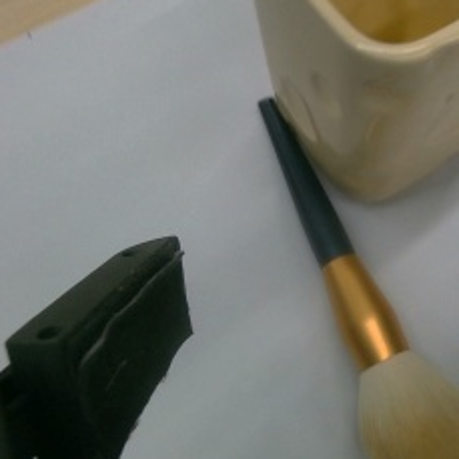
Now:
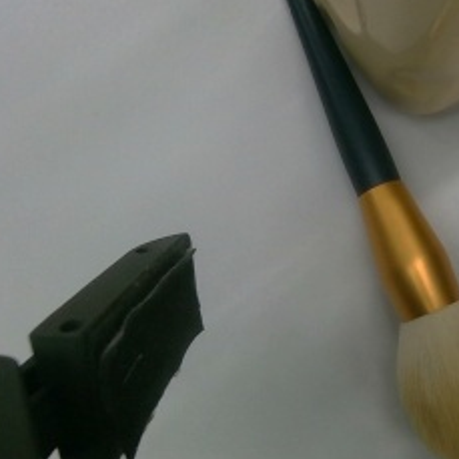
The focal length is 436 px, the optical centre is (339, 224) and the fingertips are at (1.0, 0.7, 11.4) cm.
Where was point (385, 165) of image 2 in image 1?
[342, 242]
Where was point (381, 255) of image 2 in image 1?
[340, 315]
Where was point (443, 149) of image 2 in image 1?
[391, 229]
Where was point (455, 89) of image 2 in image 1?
[394, 181]
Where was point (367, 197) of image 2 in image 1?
[328, 268]
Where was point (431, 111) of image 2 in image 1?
[378, 199]
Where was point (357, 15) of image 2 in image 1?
[313, 128]
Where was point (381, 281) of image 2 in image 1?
[342, 339]
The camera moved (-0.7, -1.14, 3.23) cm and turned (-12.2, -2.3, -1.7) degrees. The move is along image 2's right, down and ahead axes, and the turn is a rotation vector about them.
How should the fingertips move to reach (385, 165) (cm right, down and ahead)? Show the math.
Same point in image 1: (342, 242)
Lens distortion: small
Without the rotation = (342, 242) rotated by (12.2, 2.3, 1.7) degrees = (361, 149)
Parallax in x = 361 - 385 = -24 px
Pixels from centre = 361 - 339 = 22 px
Depth = (focal length * move right - pixels from centre * move ahead) / parallax = (436 * (-0.7) - 22 * 3.23) / (-24) = (-305.2 - 71.06) / (-24) = -376.26 / (-24) = 15.7 cm
Right of the camera = (x - centre x) * depth / focal length = (385 - 339) * 15.7 / 436 = 1.7 cm
Down from the camera = (y - centre y) * depth / focal length = (165 - 224) * 15.7 / 436 = -2.1 cm
Offset = (right, down, depth) - fingertips = (1.7, -2.1, 15.7) - (1.0, 0.7, 11.4) = (0.7, -2.8, 4.3) cm
Would the fingertips close on that exact spot? no
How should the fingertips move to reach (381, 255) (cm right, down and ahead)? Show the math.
Same point in image 1: (340, 315)
Lens distortion: small
Without the rotation = (340, 315) rotated by (12.2, 2.3, 1.7) degrees = (356, 221)
Parallax in y = 221 - 255 = -34 px
Pixels from centre = 221 - 224 = -3 px
Depth = (focal length * move down - pixels from centre * move ahead) / parallax = (436 * (-1.14) - (-3) * 3.23) / (-34) = (-497.04 - (-9.69)) / (-34) = -487.35 / (-34) = 14.3 cm
Right of the camera = (x - centre x) * depth / focal length = (381 - 339) * 14.3 / 436 = 1.4 cm
Down from the camera = (y - centre y) * depth / focal length = (255 - 224) * 14.3 / 436 = 1.0 cm
Offset = (right, down, depth) - fingertips = (1.4, 1.0, 14.3) - (1.0, 0.7, 11.4) = (0.4, 0.3, 2.9) cm
Would the fingertips close on that exact spot? no
